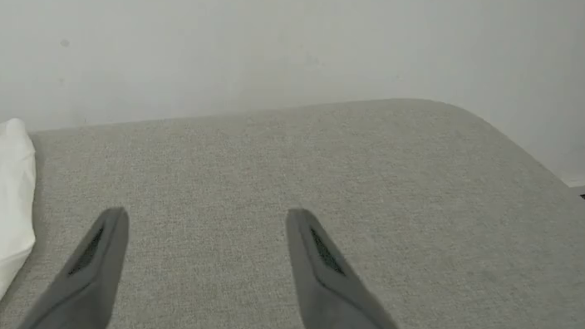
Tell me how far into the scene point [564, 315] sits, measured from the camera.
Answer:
25.0 centimetres
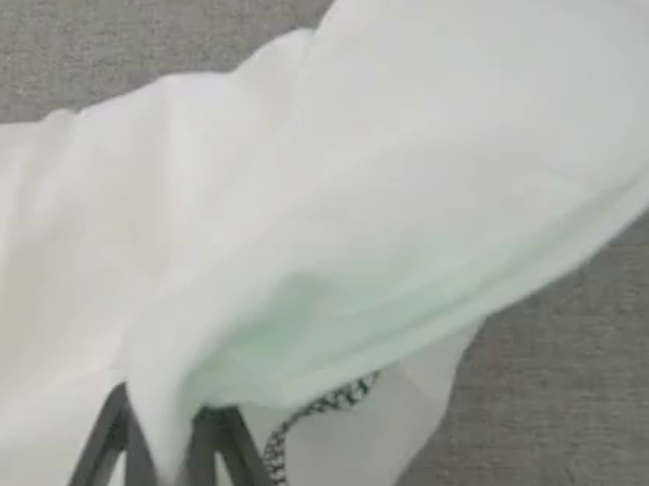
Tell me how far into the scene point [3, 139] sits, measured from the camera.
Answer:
19.9 centimetres
